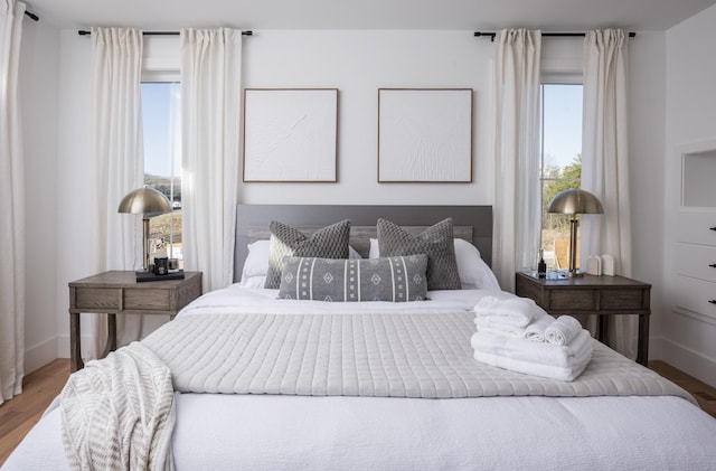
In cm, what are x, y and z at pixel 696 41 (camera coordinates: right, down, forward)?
(234, -134, 343)

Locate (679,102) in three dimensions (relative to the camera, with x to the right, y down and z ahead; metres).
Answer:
(2.34, -0.97, 3.60)

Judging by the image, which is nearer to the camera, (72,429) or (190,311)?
(72,429)

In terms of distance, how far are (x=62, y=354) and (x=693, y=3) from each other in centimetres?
508

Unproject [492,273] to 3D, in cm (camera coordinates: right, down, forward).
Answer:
(92, 26, 336)

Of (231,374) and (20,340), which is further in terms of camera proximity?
(20,340)

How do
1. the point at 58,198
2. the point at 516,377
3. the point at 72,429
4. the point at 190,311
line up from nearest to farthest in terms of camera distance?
the point at 72,429
the point at 516,377
the point at 190,311
the point at 58,198

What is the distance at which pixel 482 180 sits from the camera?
375cm

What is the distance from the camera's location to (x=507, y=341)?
1.62m

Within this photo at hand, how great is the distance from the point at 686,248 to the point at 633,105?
1.12 metres

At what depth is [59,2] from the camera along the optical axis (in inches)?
126

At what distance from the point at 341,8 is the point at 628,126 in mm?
2272

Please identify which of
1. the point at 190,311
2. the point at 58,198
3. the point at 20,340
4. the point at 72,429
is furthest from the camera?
the point at 58,198

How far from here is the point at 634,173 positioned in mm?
3734

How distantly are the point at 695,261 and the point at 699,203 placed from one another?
44 centimetres

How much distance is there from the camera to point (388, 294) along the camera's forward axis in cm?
271

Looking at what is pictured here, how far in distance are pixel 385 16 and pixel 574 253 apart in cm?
210

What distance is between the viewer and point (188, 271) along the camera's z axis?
12.1 ft

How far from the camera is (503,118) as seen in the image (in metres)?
3.67

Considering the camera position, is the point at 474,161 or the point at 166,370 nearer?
the point at 166,370

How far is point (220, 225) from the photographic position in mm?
3664

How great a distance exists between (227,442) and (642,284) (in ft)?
9.60

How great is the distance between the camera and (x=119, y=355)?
65.4 inches
